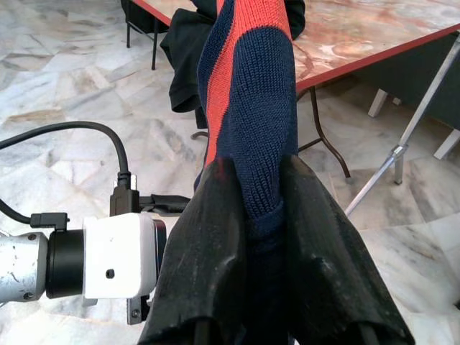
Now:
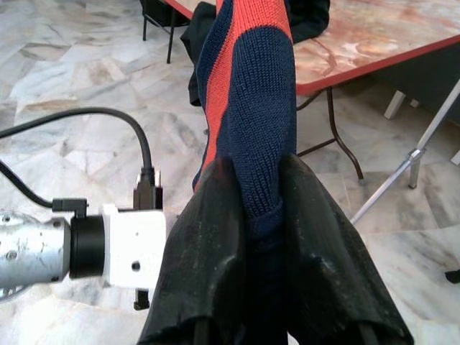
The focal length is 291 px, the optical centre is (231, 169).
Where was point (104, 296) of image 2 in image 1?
[95, 308]
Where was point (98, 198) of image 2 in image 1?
[84, 209]
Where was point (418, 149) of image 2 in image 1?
[400, 145]
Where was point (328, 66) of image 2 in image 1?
[305, 68]
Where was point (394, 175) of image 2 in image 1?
[379, 171]
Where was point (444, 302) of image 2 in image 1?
[432, 294]
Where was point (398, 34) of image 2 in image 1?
[373, 35]
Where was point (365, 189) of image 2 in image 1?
[352, 187]
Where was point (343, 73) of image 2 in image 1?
[320, 75]
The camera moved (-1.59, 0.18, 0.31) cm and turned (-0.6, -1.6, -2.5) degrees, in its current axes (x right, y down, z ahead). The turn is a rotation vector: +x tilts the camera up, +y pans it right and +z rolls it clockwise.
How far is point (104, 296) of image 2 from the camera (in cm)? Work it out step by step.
Same point in image 1: (95, 308)
Lens distortion: small
Corrected for the turn = (95, 308) rotated by (0.6, 1.6, 2.5) degrees = (100, 297)
Shift in x = 100 − 104 = -4 px, too small to triangulate
Depth by eye ≈ 89.9 cm
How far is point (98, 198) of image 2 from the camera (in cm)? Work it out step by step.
Same point in image 1: (84, 209)
Lens distortion: small
Corrected for the turn = (84, 209) rotated by (0.6, 1.6, 2.5) degrees = (93, 199)
Shift in x = 93 − 98 = -5 px, too small to triangulate
Depth by eye ≈ 112.4 cm
